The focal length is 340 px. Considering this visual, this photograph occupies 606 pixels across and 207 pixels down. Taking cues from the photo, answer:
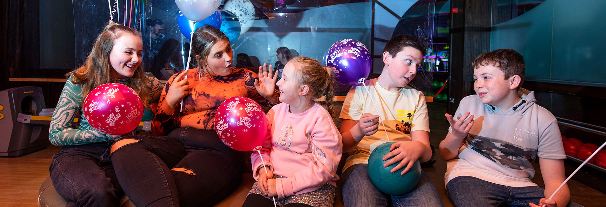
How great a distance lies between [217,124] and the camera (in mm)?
1452

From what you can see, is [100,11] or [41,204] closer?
[41,204]

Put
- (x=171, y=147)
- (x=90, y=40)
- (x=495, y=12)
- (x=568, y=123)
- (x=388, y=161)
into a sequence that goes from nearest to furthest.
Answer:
(x=388, y=161), (x=171, y=147), (x=568, y=123), (x=90, y=40), (x=495, y=12)

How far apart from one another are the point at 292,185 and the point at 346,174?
13.0 inches

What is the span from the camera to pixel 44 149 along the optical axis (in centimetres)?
339

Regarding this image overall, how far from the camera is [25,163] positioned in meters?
2.91

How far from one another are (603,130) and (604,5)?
45.4 inches

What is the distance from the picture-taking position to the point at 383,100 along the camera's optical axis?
1.68m

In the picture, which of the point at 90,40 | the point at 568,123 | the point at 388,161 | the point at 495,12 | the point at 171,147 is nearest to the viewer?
the point at 388,161

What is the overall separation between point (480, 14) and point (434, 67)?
14.6 ft

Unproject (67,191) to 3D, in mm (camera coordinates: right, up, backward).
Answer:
(-947, -354, -1362)

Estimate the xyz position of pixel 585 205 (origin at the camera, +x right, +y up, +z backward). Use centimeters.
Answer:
(182, -66, -219)

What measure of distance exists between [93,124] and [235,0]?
2244mm

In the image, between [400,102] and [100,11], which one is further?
[100,11]

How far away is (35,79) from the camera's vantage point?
11.3 feet

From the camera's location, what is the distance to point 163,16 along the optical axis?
3455 mm

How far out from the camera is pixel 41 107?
11.0 feet

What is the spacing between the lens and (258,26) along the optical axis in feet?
11.5

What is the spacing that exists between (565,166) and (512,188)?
82.4 inches

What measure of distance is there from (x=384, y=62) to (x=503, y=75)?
1.72 feet

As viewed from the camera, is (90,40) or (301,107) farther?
(90,40)

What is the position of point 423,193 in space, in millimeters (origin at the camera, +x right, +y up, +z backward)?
(491, -367, -1386)

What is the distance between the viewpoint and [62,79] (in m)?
3.35
